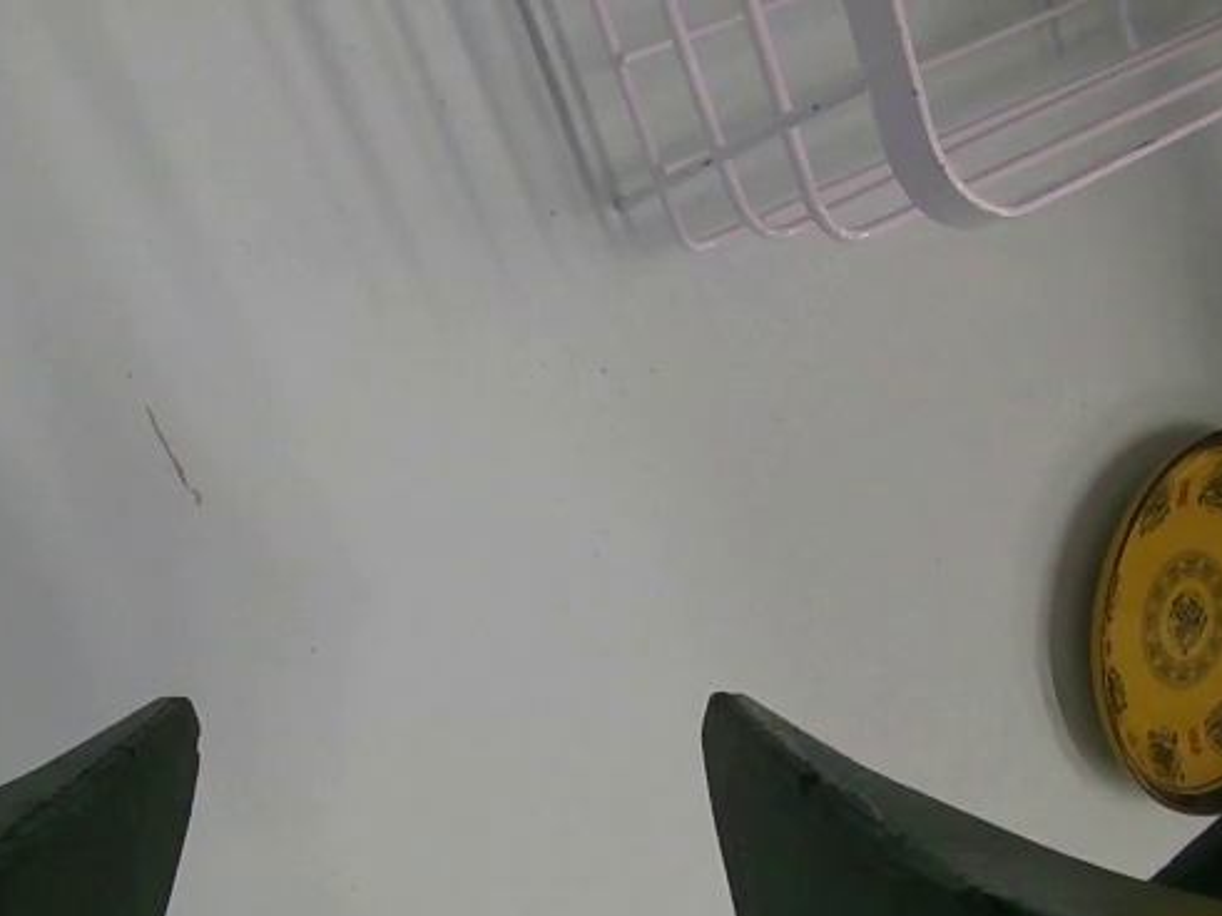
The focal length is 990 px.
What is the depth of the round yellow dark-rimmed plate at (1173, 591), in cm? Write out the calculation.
Real size ≈ 12.9 cm
Opposite edges: (1169, 464), (1169, 805)
Size in pixels = 805 - 464 = 341 px
Distance from the camera = focal length × real size / size in pixels = 990 × 12.9 / 341 = 37.5 cm
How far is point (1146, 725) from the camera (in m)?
0.376
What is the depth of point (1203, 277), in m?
0.380
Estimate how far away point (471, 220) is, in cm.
25.7
